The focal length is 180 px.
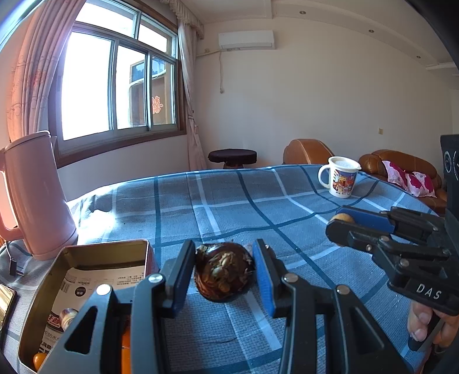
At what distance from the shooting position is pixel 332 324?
0.049m

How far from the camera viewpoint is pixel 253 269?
106 mm

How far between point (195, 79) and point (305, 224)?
2.661 metres

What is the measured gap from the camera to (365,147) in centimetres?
210.0

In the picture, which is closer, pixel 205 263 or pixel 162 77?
pixel 205 263

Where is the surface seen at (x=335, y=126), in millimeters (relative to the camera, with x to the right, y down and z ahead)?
(1509, -887, 2131)

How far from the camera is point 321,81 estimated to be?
1957 millimetres

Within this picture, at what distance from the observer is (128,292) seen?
0.207 ft

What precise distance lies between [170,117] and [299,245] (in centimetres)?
226.7

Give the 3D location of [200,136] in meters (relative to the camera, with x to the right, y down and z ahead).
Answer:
(-0.422, -0.755, 2.559)

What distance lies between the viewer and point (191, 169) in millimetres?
2456

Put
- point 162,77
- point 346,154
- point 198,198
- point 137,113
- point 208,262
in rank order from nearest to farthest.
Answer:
1. point 208,262
2. point 198,198
3. point 137,113
4. point 162,77
5. point 346,154

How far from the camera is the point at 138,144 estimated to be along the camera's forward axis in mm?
1433

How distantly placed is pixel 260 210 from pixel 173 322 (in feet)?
0.915

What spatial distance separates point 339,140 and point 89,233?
278.5 centimetres

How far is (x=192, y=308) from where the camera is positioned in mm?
157

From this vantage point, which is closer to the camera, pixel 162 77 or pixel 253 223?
pixel 253 223

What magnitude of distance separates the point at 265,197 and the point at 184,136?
2.086 meters

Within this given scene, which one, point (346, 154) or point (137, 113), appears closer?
point (137, 113)

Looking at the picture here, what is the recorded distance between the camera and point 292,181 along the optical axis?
47.0cm

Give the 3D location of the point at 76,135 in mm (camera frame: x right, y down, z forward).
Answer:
(-1025, -372, 840)

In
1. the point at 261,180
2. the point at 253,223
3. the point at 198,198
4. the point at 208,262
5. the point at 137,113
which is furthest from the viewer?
the point at 137,113

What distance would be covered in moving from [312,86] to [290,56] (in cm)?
54.0
